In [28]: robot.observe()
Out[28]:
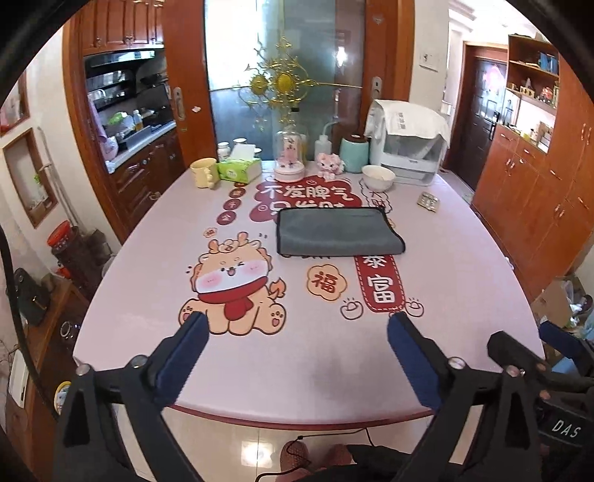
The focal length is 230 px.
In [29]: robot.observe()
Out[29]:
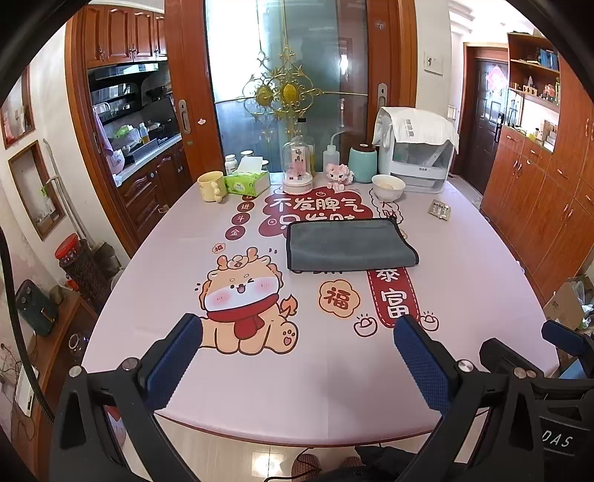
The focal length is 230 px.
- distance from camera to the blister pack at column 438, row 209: 65.2 cm
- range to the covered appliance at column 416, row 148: 63.8 cm
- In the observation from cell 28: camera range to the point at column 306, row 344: 36.3 cm
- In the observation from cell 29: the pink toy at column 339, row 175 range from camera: 74.1 cm
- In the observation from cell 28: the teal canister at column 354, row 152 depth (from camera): 75.7 cm
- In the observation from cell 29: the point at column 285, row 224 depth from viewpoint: 62.7 cm
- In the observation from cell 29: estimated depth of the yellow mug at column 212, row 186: 69.6 cm
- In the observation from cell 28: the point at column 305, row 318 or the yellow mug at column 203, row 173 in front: The point at column 305, row 318
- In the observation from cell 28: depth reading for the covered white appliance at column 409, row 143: 65.7 cm
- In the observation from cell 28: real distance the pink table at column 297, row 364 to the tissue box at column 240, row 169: 62.4 cm
